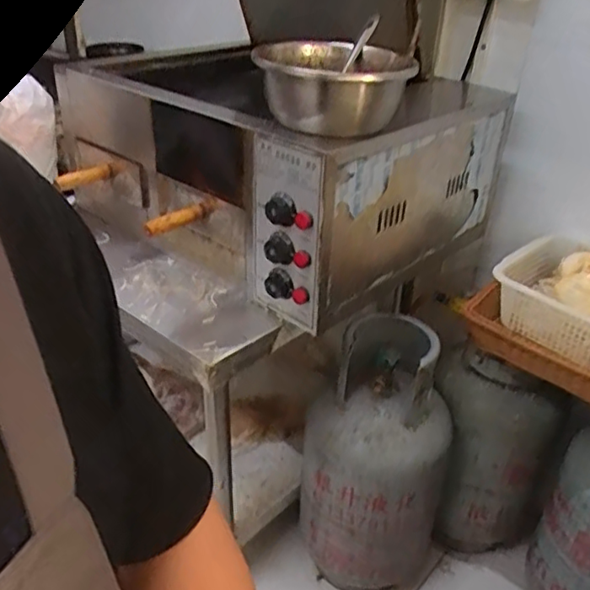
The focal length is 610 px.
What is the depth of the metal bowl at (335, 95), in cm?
91.7
